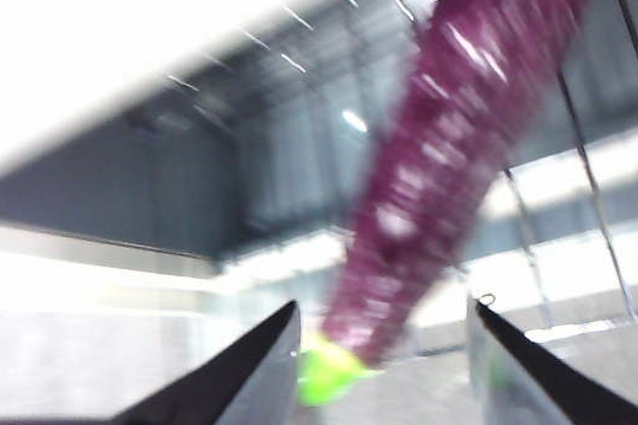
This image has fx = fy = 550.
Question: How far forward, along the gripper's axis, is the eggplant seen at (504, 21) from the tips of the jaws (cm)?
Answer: 2.7

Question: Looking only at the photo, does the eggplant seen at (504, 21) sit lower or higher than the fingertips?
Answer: higher

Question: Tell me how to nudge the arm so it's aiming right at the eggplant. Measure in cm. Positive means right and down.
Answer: +2.9, -6.6

